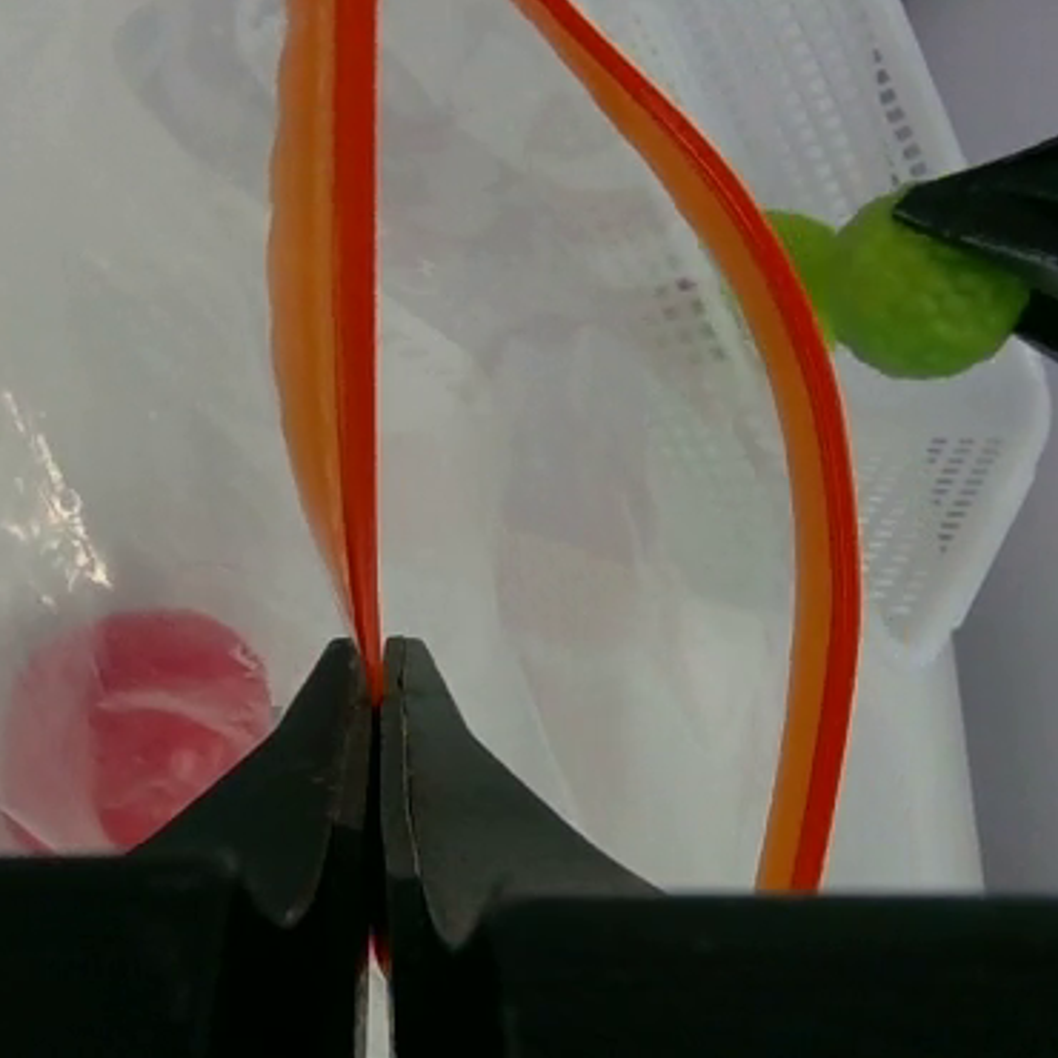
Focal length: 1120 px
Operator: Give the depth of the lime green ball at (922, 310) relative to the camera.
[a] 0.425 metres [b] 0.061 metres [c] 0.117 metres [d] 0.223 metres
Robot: a
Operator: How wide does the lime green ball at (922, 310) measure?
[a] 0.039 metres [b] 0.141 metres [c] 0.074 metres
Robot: c
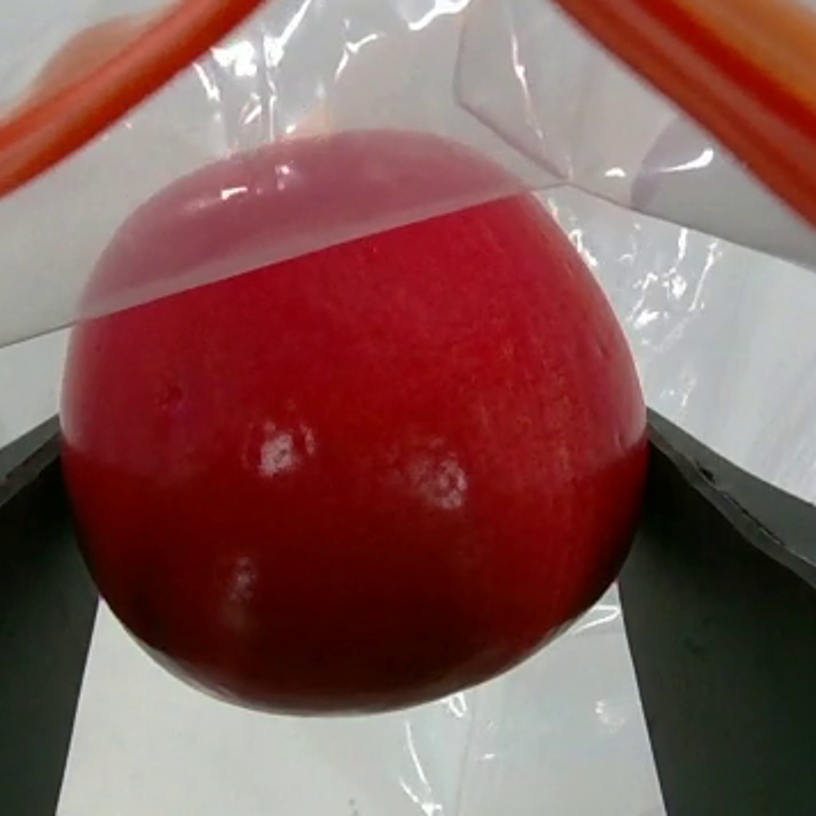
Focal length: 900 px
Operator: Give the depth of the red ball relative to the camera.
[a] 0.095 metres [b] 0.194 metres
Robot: a
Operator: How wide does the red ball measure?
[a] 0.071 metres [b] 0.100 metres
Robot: a
